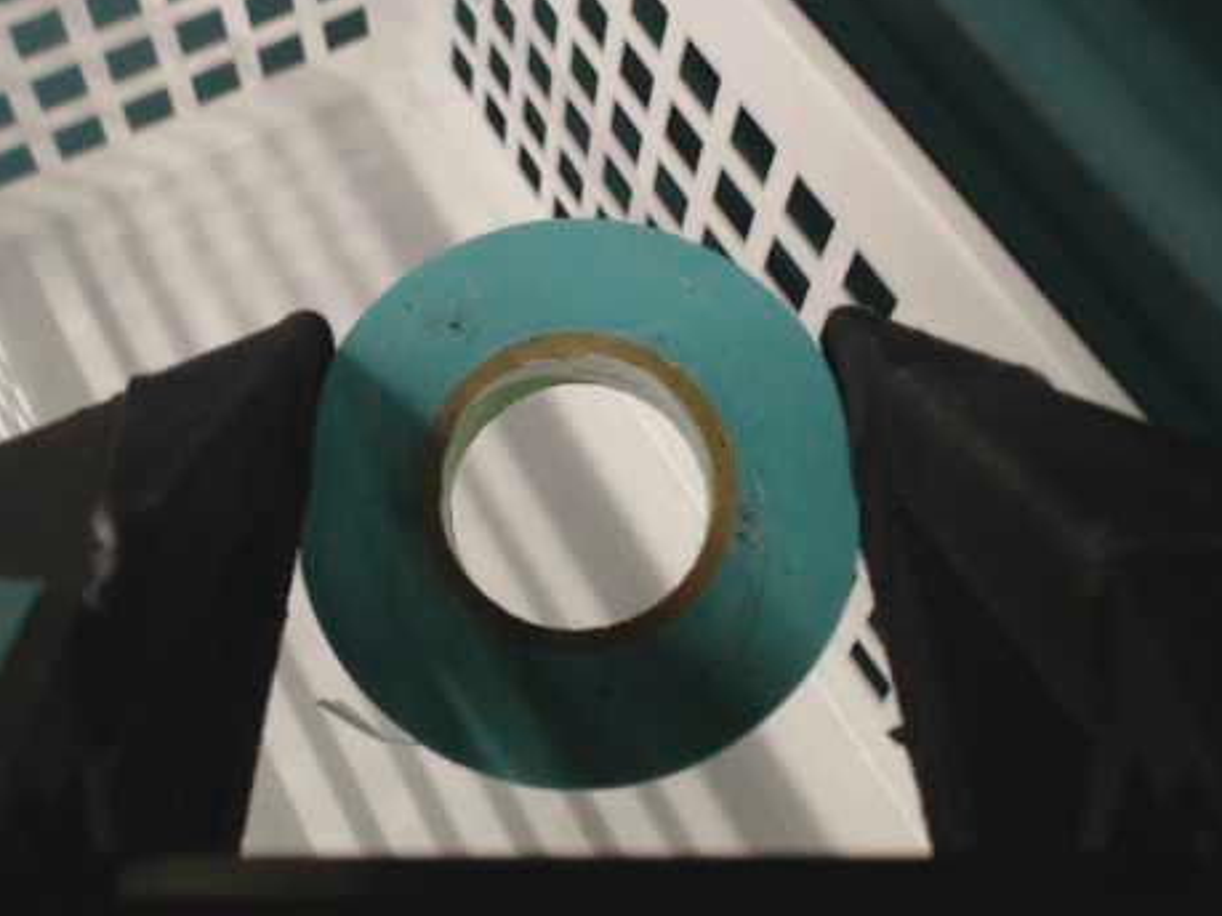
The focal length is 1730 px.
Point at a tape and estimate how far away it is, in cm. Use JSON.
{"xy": [579, 714], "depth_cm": 13.8}
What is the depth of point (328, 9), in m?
0.37
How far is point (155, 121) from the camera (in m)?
0.39
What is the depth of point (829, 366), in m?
0.16
